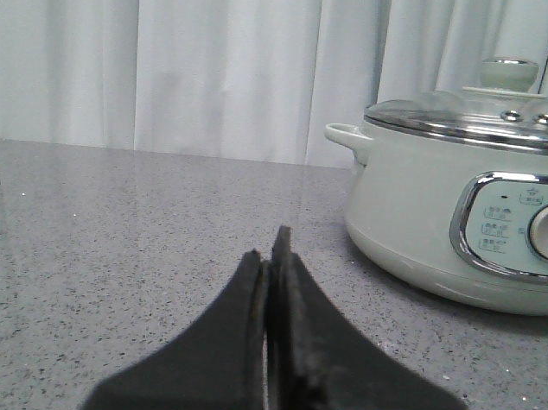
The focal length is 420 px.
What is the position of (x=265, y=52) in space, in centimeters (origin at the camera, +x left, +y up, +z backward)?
(1.4, 26.4, -72.3)

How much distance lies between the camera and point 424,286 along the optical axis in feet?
1.113

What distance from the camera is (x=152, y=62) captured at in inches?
28.22

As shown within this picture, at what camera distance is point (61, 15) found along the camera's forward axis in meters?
0.689

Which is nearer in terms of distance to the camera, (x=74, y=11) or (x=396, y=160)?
(x=396, y=160)

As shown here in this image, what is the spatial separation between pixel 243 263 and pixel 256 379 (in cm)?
4.6

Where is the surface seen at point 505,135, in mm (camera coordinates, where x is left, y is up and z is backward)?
(-156, 47, -287)

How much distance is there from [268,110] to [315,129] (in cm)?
9.3

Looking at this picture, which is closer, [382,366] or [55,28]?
[382,366]

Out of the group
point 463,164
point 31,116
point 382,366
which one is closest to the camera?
point 382,366

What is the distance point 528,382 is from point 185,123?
0.644m

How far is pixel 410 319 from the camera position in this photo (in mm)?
318

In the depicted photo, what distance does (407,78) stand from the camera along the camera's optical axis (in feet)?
2.412

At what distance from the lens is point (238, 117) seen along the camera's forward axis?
2.509 ft

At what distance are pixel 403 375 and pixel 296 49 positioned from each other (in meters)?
0.716

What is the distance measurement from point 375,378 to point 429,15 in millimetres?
769

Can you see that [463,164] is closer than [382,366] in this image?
No

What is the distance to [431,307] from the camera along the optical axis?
33.6 centimetres

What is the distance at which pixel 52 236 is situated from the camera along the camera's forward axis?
1.337ft

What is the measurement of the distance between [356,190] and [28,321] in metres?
0.274

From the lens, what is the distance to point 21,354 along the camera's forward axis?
251 mm

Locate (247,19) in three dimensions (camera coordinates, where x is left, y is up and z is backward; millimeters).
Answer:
(45, 314, -706)

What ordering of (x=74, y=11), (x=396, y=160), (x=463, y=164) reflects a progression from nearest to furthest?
(x=463, y=164) < (x=396, y=160) < (x=74, y=11)
